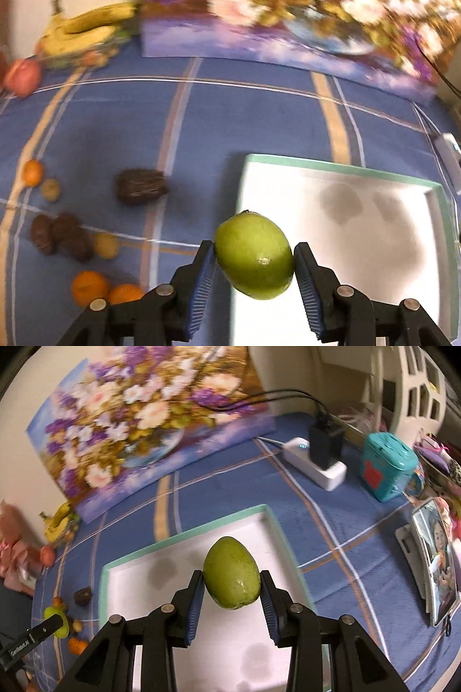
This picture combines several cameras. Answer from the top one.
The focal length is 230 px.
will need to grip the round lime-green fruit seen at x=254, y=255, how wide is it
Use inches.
1.4in
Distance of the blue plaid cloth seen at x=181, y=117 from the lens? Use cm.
26.9cm
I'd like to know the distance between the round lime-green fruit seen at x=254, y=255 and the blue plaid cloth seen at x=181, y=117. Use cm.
22.4cm
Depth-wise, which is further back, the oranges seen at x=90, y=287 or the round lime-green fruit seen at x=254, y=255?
The oranges
